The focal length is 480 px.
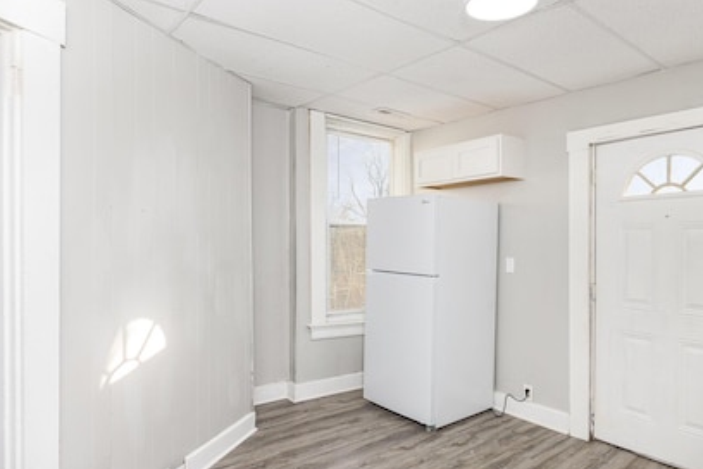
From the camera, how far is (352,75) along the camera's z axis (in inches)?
117

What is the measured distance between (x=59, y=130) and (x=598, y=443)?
3325 millimetres

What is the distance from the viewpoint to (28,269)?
69.8 inches

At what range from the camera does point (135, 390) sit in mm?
2221

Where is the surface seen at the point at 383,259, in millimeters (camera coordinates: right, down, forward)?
(256, 197, 3621)

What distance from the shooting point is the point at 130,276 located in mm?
2220

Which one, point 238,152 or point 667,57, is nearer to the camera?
point 667,57

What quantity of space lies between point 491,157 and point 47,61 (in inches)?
102

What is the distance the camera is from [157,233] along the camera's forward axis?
7.86ft

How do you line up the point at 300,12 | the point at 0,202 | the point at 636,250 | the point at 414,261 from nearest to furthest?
the point at 0,202
the point at 300,12
the point at 636,250
the point at 414,261

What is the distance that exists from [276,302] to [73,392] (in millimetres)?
1945

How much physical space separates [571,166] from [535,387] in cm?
155

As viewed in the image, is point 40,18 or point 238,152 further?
point 238,152

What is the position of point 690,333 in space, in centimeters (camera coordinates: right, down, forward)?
(192, 56, 254)

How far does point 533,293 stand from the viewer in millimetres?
3312

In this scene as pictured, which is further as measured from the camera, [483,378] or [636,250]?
[483,378]

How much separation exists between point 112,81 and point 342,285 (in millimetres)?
2444

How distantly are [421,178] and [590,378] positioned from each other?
2.00 m

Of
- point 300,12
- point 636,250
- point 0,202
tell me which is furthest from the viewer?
point 636,250

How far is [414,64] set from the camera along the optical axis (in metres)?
2.75

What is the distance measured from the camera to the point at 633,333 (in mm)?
2786

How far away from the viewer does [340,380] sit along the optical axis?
400cm

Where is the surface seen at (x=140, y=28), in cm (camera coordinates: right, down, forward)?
(-94, -93, 231)
